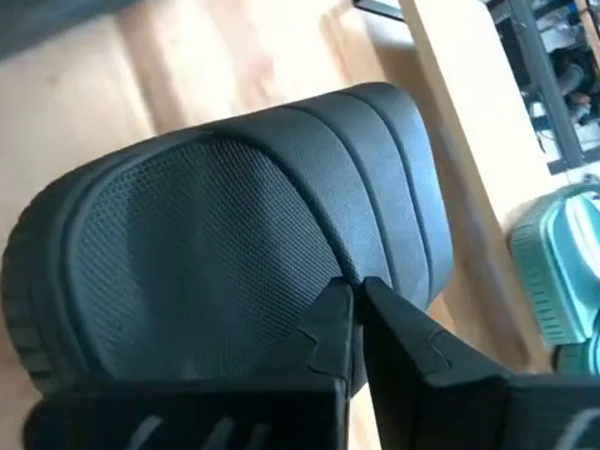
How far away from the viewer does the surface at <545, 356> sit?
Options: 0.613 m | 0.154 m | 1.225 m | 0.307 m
0.307 m
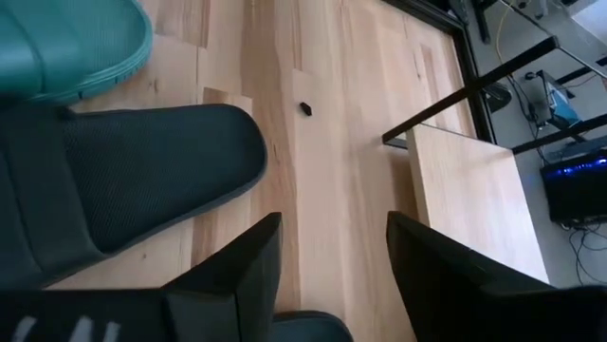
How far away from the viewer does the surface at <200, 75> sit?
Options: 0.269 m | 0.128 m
0.269 m
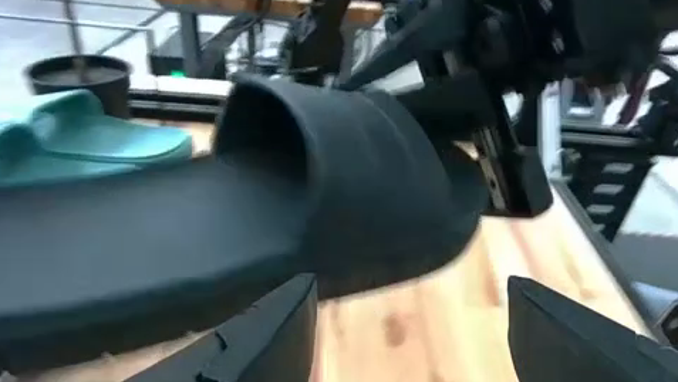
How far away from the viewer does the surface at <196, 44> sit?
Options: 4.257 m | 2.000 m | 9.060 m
2.000 m
